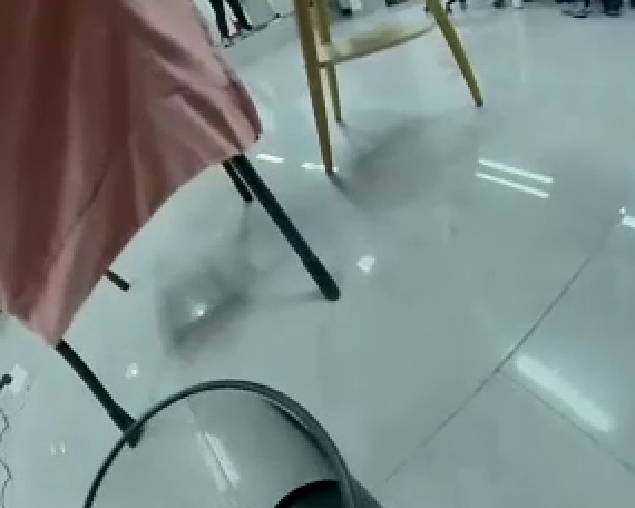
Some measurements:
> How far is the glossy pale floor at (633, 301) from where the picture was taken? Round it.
15 inches.
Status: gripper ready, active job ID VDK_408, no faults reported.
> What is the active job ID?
VDK_408
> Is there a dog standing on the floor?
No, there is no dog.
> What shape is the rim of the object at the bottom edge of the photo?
The rim is curved and looks round.
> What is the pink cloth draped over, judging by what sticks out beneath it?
Something with dark legs
